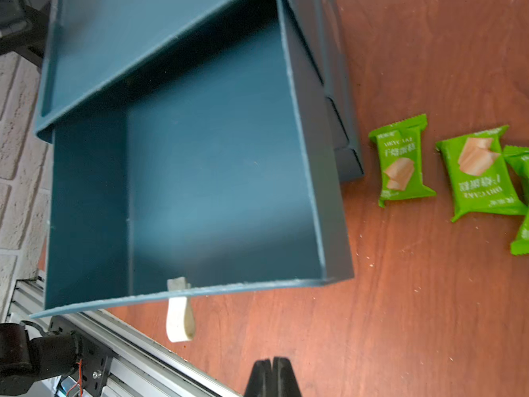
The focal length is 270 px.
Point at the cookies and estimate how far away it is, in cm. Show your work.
Location: (483, 172)
Opposite edges: (471, 133), (488, 213)
Apparent size = sqrt((488 - 471)^2 + (213 - 133)^2) = 82 px
Actual size: about 6.7 cm
Distance = focal length * actual size / apparent size = 270 * 6.7 / 82 = 22.1 cm
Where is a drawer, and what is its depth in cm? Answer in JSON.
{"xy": [90, 206], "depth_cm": 19.8}
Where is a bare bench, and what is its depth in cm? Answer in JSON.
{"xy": [441, 340], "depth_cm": 23.6}
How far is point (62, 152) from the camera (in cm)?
18.7
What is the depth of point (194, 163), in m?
0.194
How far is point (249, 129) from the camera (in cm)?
17.4
